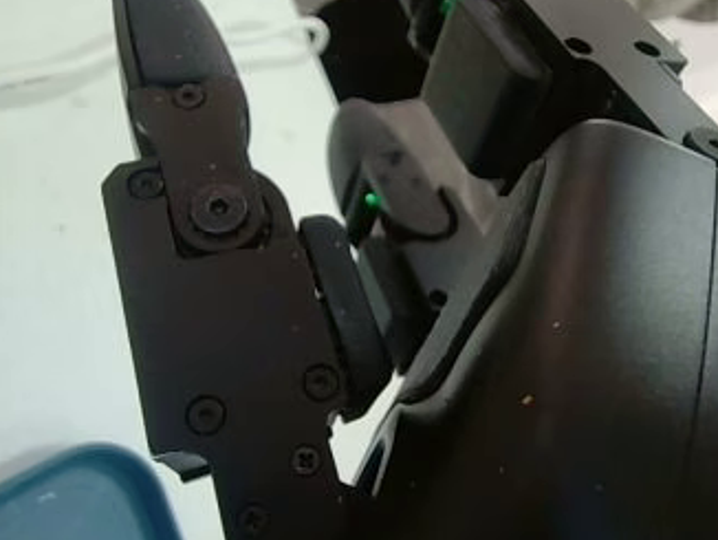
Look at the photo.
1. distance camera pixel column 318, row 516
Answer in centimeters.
6.9 centimeters
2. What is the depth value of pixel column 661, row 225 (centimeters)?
6.8 centimeters
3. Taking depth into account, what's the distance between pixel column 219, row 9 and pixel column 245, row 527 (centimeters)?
39.2 centimeters
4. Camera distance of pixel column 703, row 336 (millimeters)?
62 millimeters
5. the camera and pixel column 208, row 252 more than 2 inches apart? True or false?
true
